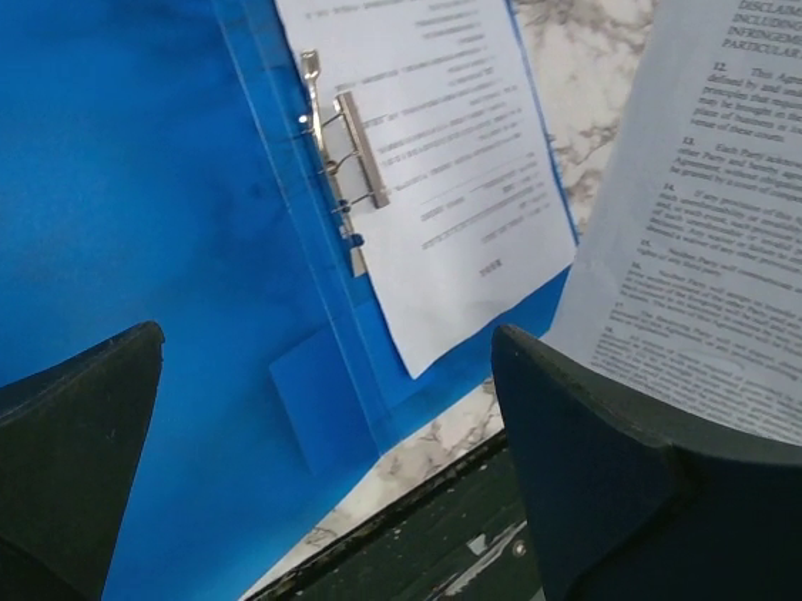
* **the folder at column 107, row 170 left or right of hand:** left
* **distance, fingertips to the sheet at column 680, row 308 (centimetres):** 18.7
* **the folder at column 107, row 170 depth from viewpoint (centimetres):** 25.9
